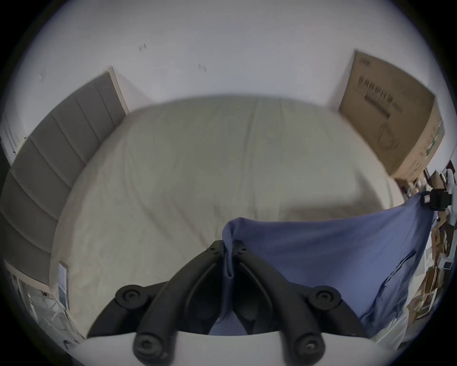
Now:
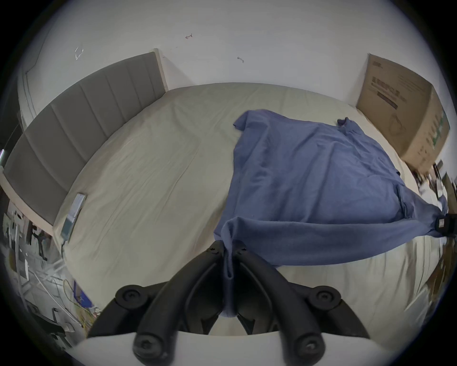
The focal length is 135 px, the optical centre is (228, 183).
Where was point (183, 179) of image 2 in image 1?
[137, 278]
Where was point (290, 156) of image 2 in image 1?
hidden
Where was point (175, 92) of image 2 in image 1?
[136, 114]
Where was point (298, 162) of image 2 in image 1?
hidden
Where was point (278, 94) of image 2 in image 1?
[246, 111]
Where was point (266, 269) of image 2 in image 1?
on the gripper
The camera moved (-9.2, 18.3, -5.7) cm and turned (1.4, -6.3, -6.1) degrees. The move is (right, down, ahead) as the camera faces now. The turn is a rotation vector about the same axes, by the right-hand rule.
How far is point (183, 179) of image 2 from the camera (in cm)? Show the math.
Same point in image 1: (137, 278)
Lens distortion: too large to triangulate
Depth ≈ 26.0 cm
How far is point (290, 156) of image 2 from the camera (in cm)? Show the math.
Same point in image 1: hidden, so can't triangulate
Depth ≈ 26.2 cm
